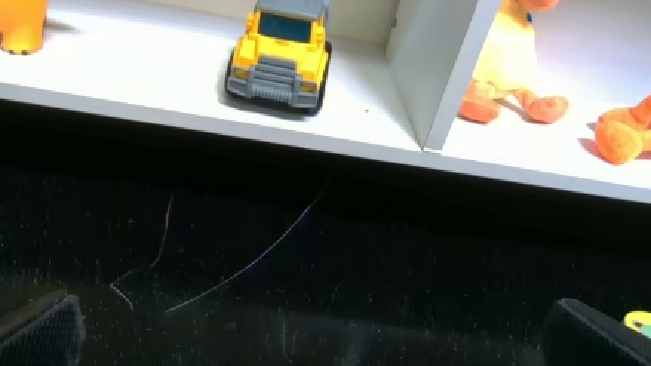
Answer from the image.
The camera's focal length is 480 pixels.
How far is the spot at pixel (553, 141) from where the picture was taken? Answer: 0.361 m.
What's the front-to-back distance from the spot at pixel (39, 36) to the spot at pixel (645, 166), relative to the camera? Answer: 0.048 m.
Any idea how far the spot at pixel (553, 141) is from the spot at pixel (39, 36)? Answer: 0.368 m.
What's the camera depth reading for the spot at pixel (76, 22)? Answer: 0.363 m.
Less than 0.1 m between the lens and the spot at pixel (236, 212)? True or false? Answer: False.
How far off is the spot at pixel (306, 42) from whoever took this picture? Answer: 0.287 m.
